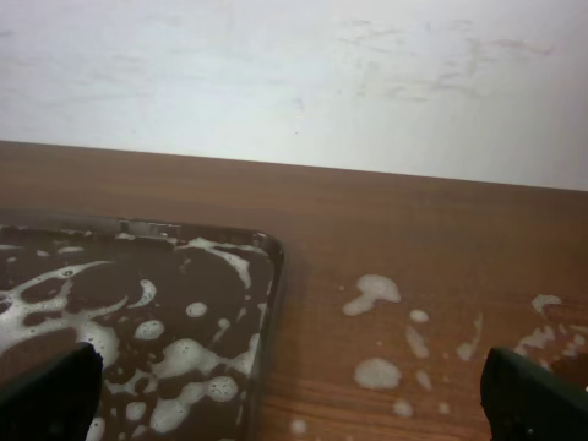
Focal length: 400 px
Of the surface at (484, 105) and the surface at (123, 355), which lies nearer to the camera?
surface at (123, 355)

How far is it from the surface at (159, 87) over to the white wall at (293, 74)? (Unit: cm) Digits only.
20.6

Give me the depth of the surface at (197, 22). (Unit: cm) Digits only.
54.7

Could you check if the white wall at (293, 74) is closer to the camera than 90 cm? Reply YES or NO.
YES

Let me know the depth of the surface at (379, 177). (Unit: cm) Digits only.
60.4

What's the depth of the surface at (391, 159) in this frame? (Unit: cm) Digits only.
61.1

